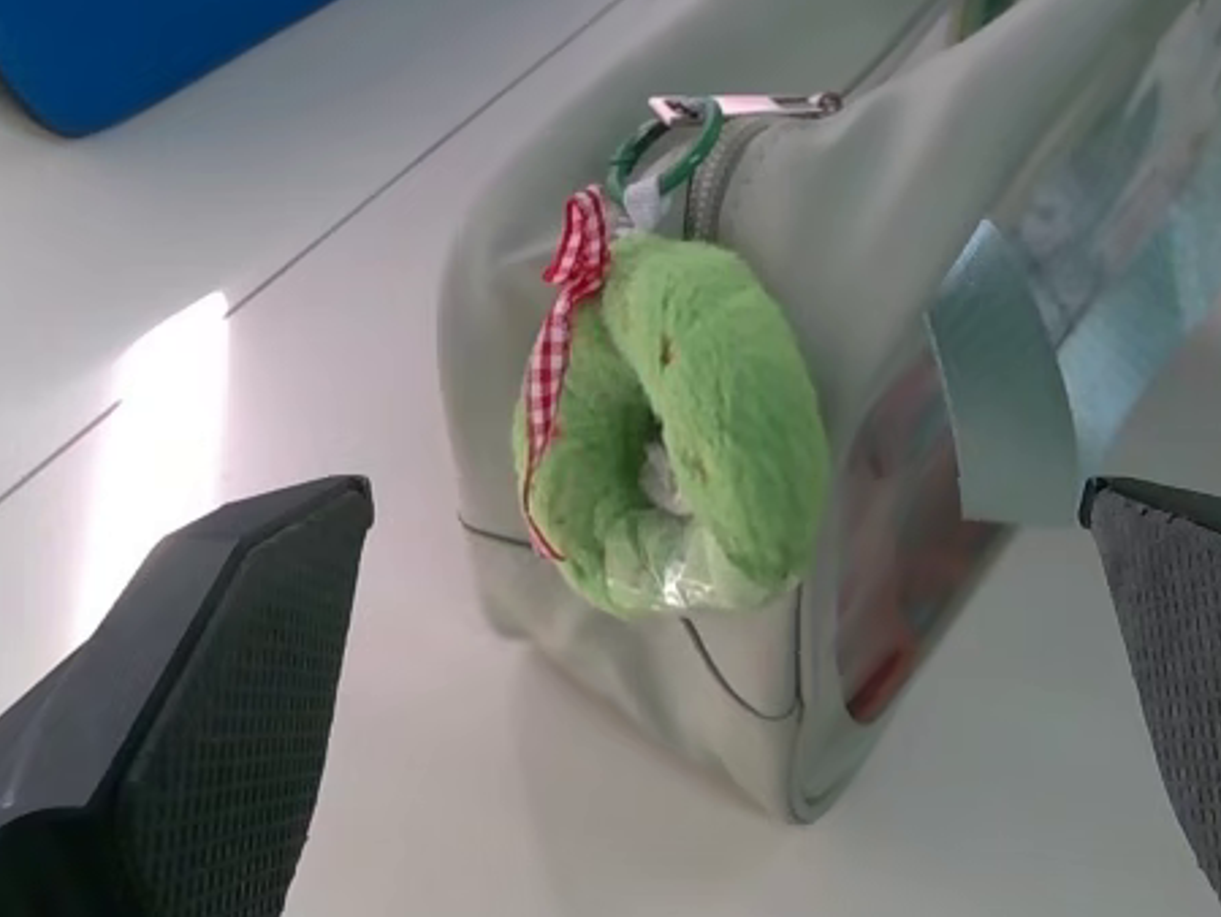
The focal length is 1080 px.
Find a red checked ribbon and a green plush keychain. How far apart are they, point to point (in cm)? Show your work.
Red checked ribbon: at (573, 272), depth ≈ 16.0 cm
Green plush keychain: at (666, 364), depth ≈ 14.5 cm
Gap in the image plane ≈ 2.0 cm
Depth gap = 16.0 − 14.5 = 1.5 cm
Straight-line distance = √(gap in the image plane² + depth gap²) = √(2.0² + 1.5²) = 2.5 cm
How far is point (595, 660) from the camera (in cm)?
24.2
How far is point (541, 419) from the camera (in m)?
0.16
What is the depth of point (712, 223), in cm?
16.3
